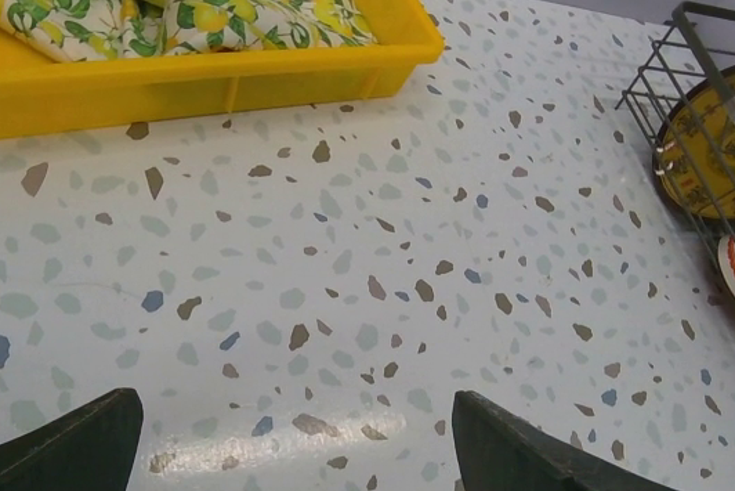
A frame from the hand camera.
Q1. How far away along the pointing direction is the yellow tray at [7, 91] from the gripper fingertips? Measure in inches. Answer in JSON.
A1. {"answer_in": 8.4}

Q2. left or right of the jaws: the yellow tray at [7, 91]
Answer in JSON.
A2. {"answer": "left"}

